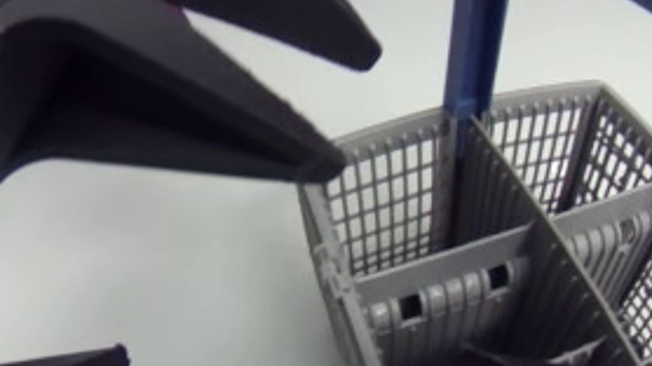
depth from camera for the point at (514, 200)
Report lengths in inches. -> The camera is 8 inches from the point at (514, 200).
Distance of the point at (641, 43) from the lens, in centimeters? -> Approximately 46 centimeters.
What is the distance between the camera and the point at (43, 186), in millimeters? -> 397 millimeters.
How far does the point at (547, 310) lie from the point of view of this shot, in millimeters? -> Roughly 196 millimeters.
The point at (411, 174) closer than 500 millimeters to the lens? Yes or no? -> yes
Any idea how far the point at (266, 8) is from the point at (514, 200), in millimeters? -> Roughly 121 millimeters.
